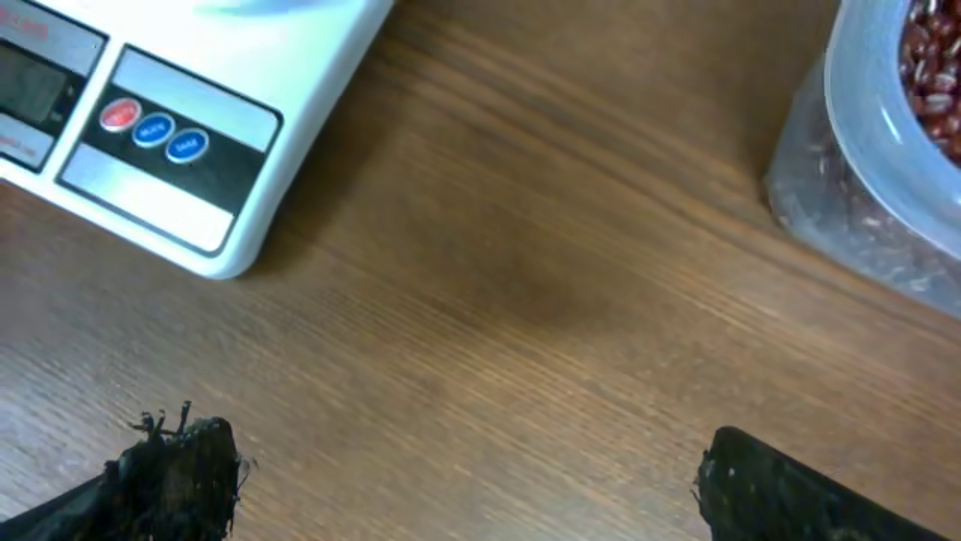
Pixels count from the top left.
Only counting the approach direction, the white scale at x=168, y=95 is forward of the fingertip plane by 11.0 cm.
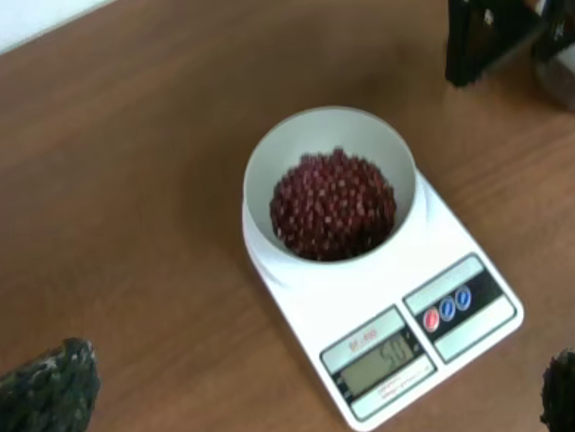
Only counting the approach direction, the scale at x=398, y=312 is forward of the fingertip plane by 21.3 cm.
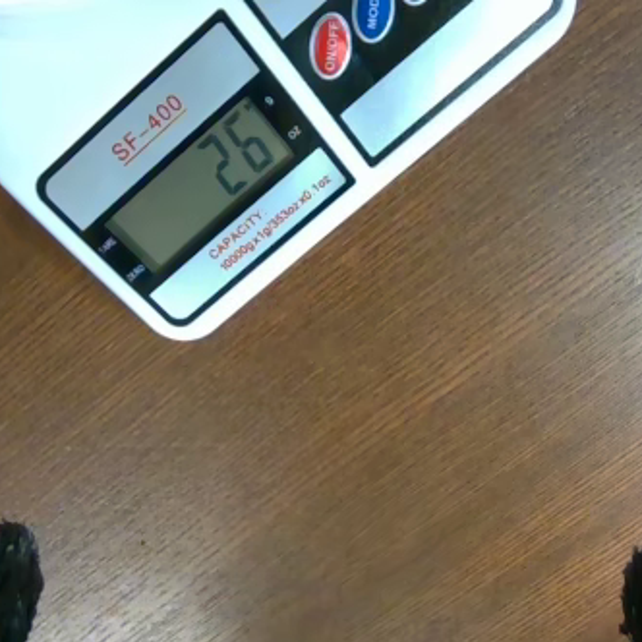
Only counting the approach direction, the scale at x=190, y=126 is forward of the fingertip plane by 10.5 cm.
